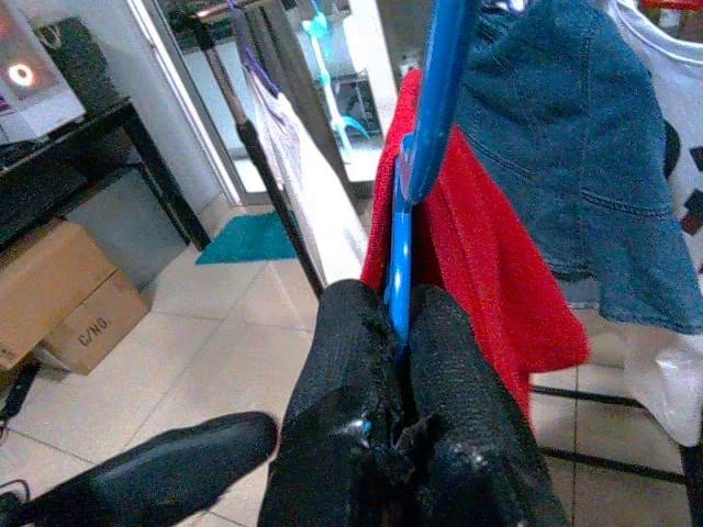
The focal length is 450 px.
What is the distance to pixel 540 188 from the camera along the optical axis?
484 mm

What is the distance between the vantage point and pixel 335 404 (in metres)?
0.06

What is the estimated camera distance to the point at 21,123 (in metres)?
1.19

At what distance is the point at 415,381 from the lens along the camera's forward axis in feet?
0.22

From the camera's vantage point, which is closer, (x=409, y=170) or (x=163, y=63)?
(x=409, y=170)

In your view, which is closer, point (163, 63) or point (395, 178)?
point (395, 178)

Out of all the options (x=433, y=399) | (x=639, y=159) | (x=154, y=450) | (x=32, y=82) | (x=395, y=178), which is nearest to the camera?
(x=433, y=399)

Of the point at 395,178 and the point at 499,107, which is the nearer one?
the point at 395,178

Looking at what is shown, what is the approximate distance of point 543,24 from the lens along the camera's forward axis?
381 millimetres

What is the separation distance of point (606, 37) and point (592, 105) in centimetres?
5.4

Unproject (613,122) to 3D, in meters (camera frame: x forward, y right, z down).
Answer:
(0.377, 0.231, -0.119)

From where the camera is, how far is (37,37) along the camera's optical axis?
122.7 cm

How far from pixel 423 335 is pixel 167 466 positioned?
116 mm

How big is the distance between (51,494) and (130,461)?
26mm

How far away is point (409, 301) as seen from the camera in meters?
0.08

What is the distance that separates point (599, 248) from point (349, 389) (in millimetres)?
460

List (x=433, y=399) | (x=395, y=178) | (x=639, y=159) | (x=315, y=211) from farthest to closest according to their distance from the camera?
(x=315, y=211) → (x=639, y=159) → (x=395, y=178) → (x=433, y=399)

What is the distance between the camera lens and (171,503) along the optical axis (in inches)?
5.85

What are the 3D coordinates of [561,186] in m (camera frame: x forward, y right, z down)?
(0.454, 0.223, -0.077)

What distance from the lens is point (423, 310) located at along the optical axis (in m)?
0.08

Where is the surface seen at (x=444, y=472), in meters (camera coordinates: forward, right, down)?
(0.055, 0.012, 0.027)

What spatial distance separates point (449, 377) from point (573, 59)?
16.28 inches

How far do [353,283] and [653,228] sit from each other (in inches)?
16.13
